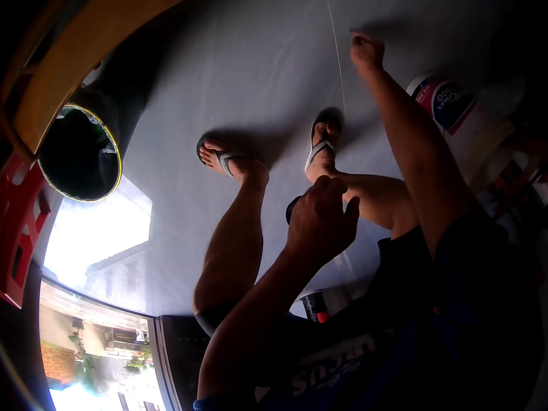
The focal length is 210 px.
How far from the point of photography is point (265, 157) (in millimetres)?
674

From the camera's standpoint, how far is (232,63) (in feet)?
1.36

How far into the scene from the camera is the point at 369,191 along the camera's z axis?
1.530 ft

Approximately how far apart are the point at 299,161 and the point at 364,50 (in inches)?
17.63

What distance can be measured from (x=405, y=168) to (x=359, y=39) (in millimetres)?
305

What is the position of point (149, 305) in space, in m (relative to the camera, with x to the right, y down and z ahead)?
(-1.553, 1.193, 2.032)

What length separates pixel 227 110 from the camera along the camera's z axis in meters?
0.52

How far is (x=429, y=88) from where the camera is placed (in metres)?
0.45

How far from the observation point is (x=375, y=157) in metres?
0.76

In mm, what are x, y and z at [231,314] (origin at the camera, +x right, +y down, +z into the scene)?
(-63, 154, 266)

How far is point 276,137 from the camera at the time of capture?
0.62m

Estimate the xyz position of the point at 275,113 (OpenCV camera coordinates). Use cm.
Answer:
(-0.1, -25.7, 55.3)

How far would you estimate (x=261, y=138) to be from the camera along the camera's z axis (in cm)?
61.6

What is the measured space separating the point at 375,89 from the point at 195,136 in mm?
472

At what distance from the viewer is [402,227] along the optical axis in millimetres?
364

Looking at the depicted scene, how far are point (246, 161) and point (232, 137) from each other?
104 millimetres

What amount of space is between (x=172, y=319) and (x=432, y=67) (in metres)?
2.64
